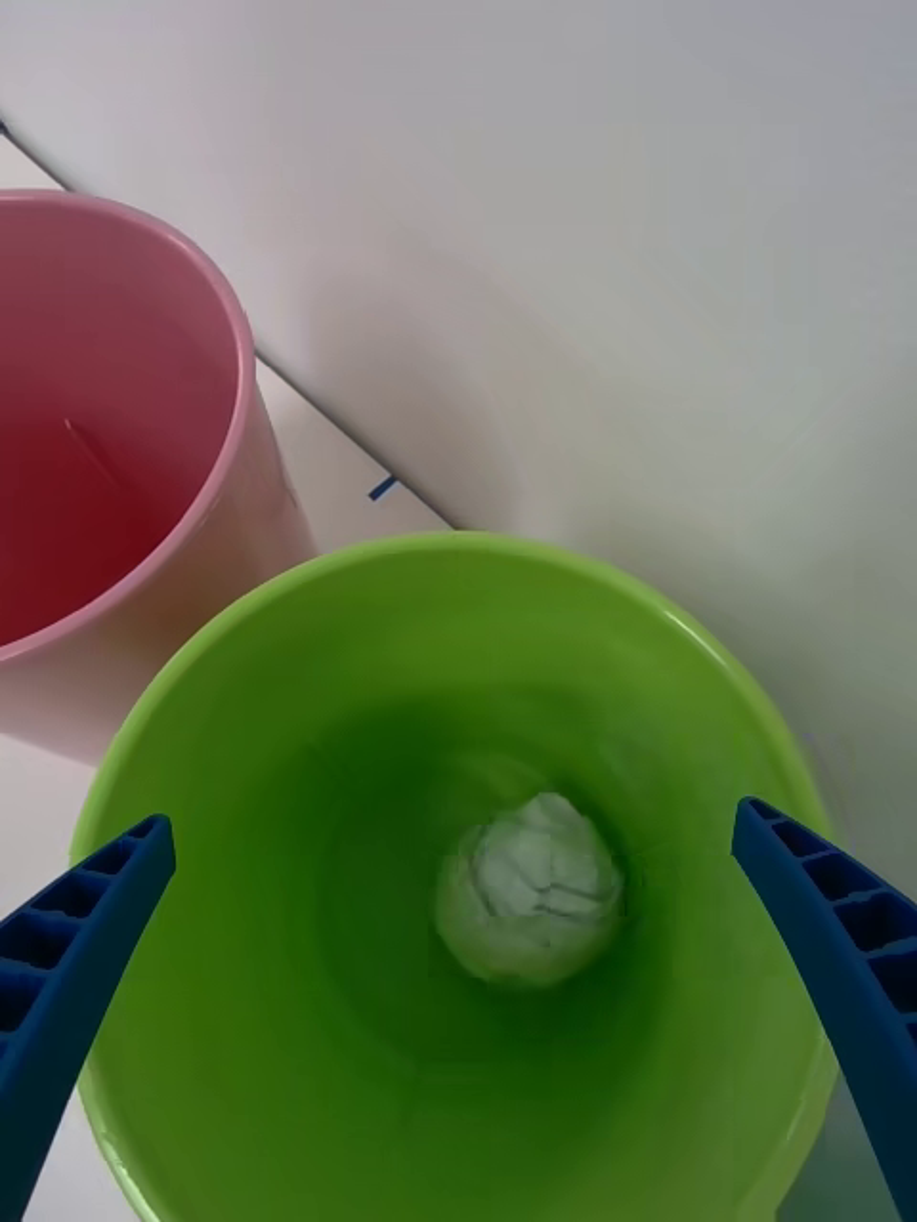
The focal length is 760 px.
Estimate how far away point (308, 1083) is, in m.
0.209
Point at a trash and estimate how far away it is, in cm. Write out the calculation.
Pixel: (532, 890)
Opposite edges: (446, 945), (609, 854)
Apparent size = √((609 − 446)² + (945 − 854)²) = 187 px
Real size ≈ 7.1 cm
Depth = focal length × real size ÷ apparent size = 760 × 7.1 ÷ 187 = 28.9 cm
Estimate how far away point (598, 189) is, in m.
0.215
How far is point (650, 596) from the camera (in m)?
0.190
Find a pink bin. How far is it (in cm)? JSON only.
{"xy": [117, 476], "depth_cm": 36.4}
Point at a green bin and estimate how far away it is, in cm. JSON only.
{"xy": [285, 650], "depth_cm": 20.9}
